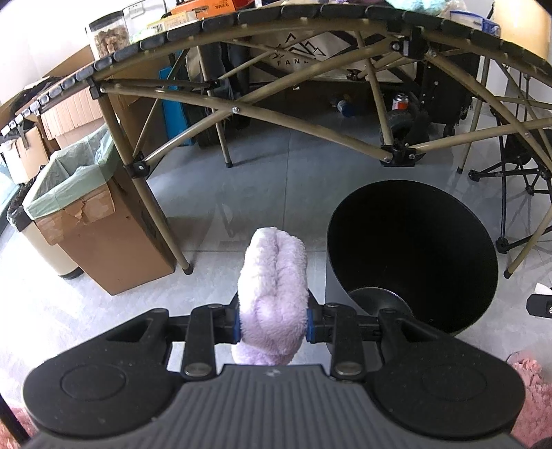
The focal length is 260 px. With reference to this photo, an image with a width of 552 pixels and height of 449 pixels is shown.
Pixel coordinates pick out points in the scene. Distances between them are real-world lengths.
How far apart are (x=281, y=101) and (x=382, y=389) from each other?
1.36 m

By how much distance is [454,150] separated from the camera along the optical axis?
2.660 feet

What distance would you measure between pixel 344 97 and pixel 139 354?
125.6 centimetres

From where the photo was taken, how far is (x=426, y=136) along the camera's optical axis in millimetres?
670

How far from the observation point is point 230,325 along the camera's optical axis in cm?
9.8

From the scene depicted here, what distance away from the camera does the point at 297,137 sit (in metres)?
0.94

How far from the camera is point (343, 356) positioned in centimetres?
6.6

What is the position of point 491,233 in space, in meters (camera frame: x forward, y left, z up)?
(0.549, -0.626, -0.007)

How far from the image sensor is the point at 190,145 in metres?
1.01

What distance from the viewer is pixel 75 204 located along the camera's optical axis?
35.8 centimetres

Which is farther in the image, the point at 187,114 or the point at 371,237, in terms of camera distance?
the point at 187,114

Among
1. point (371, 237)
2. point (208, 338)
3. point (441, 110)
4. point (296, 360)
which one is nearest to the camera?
point (208, 338)

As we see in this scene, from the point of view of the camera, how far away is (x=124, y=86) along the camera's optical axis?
25.1cm

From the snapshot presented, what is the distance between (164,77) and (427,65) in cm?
88.1

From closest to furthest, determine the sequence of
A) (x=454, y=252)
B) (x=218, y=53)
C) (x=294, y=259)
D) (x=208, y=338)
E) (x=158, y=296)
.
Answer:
(x=208, y=338) < (x=294, y=259) < (x=454, y=252) < (x=158, y=296) < (x=218, y=53)

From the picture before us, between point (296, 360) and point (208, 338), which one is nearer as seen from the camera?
point (208, 338)

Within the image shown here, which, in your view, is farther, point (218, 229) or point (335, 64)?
point (218, 229)

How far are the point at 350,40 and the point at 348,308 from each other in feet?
2.44

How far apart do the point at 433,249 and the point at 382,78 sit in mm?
561

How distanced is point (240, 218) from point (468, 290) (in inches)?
22.37

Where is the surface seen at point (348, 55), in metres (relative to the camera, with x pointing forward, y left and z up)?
(0.220, -0.078, 0.186)

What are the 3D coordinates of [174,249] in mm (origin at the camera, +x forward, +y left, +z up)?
(526, 217, -39)

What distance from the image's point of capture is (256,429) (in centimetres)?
4.0
